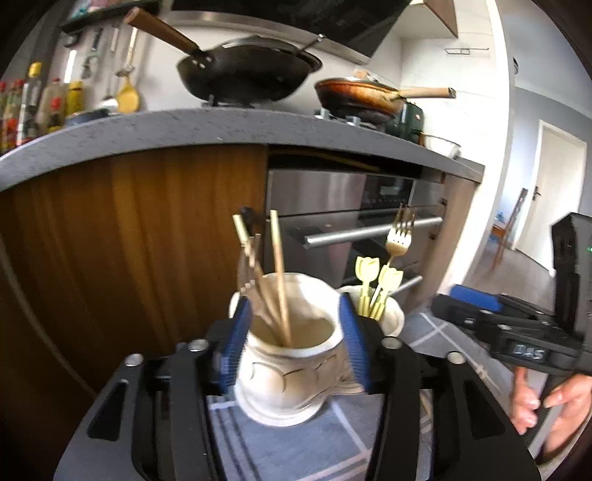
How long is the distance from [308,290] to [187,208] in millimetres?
199

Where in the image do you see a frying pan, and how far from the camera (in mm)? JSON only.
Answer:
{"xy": [359, 96], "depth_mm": 544}

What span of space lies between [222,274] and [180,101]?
0.654 meters

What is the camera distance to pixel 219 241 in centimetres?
32.4

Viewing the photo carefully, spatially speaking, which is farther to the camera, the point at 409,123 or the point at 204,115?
the point at 409,123

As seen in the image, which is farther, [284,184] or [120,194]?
[284,184]

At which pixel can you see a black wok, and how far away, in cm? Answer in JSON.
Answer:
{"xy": [248, 74], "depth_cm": 37.0}

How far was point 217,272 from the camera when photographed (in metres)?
0.346

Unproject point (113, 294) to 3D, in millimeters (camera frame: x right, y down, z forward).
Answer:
(-280, 77, 260)

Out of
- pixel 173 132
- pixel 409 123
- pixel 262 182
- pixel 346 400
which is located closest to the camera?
pixel 173 132

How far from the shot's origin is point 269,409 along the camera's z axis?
0.579 ft

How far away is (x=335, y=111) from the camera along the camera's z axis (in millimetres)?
655

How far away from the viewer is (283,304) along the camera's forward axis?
0.173 meters

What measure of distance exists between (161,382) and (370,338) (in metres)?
0.082

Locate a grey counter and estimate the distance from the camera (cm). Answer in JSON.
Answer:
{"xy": [221, 125], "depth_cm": 22.5}

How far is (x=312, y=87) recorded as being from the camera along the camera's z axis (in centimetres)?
80.4

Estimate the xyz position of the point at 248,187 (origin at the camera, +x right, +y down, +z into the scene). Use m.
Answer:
(-0.067, -0.081, 0.308)

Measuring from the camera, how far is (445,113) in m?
0.836

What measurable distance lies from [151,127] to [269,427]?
0.347 metres

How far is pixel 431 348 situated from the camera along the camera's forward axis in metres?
0.296
